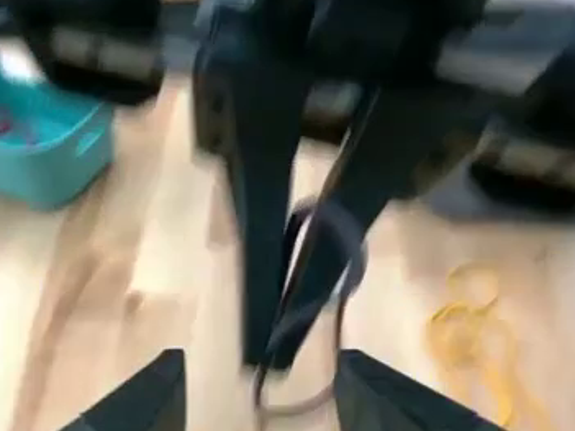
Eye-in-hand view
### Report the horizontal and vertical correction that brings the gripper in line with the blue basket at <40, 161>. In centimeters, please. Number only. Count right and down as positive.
[-12.3, -1.0]

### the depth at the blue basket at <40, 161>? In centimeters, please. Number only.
34.1

